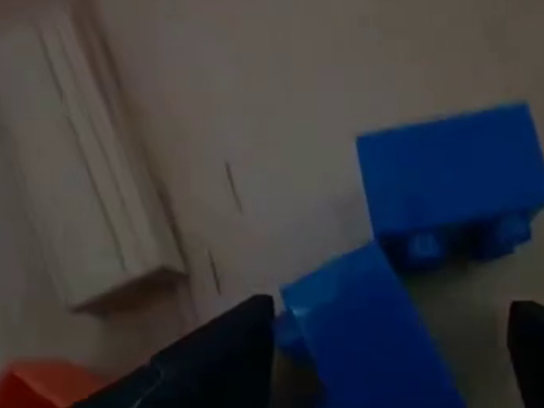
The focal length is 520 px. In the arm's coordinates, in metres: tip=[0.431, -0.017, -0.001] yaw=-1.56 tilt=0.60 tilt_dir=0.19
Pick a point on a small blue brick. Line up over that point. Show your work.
Small blue brick: pixel (373, 349)
Spot straight below the gripper: (398, 315)
Offset right in the image ≈ -0.004 m
Offset up in the image ≈ -0.007 m
Image right, in the arm's axes = (cos(yaw), sin(yaw)) = (cos(-1.56), sin(-1.56)) = (0.011, -1.000)
Image up, in the arm's axes = (-sin(yaw), cos(yaw)) = (1.000, 0.011)
Move = offset right * image right + offset up * image up = -0.004 * (0.011, -1.000) + (-0.007) * (1.000, 0.011) = (-0.007, 0.004) m
New position = tip + move = (0.431, -0.017) + (-0.007, 0.004) = (0.424, -0.013) m
Length of the move = sqrt((-0.007)^2 + 0.004^2) = 0.008 m
Already lined up (within 0.02 m)? 0.008 < 0.02, so yes
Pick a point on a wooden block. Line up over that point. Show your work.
Wooden block: pixel (88, 162)
Spot straight below the gripper: (398, 315)
Offset right in the image ≈ -0.069 m
Offset up in the image ≈ 0.034 m
Image right, in the arm's axes = (cos(yaw), sin(yaw)) = (cos(-1.56), sin(-1.56)) = (0.011, -1.000)
Image up, in the arm's axes = (-sin(yaw), cos(yaw)) = (1.000, 0.011)
Move = offset right * image right + offset up * image up = -0.069 * (0.011, -1.000) + 0.034 * (1.000, 0.011) = (0.033, 0.069) m
New position = tip + move = (0.431, -0.017) + (0.033, 0.069) = (0.464, 0.052) m
Length of the move = sqrt(0.033^2 + 0.069^2) = 0.076 m
Already lined up (within 0.02 m)? 0.076 >= 0.02, so no
